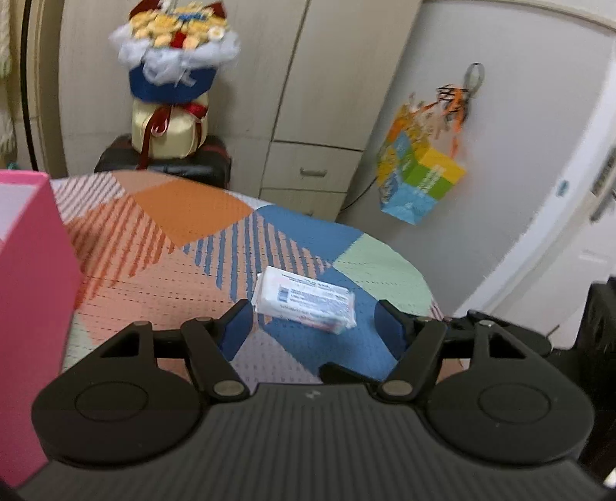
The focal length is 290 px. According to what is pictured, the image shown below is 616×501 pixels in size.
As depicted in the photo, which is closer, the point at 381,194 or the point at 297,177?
the point at 381,194

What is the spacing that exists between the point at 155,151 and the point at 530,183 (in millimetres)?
788

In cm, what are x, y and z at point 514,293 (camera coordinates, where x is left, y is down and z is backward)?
(-49.5, 13.6, -55.9)

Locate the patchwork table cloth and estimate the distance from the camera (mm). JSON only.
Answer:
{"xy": [185, 247], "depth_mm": 271}

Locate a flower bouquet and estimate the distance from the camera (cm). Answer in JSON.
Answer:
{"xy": [173, 77], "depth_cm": 42.7}

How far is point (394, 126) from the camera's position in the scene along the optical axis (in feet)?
2.365

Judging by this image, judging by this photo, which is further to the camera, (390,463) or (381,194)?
(381,194)

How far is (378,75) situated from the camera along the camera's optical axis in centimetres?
80.2

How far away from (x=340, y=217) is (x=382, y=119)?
0.474 m

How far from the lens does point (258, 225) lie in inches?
13.24

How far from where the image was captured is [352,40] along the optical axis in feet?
2.295

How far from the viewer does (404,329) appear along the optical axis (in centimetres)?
11.2

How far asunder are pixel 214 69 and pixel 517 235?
69.0 cm

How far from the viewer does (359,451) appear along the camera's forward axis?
40 millimetres

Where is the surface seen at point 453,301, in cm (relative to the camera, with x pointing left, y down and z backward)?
(-32.9, 14.7, -59.6)

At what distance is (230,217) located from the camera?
33.3 centimetres

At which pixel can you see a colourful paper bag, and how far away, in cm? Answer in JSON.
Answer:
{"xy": [420, 177], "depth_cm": 57.5}

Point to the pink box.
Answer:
[27, 289]

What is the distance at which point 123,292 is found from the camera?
0.680 ft

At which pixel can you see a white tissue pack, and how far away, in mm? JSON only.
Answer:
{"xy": [304, 303], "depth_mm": 235}

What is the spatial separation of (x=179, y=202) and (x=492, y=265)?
0.569 meters
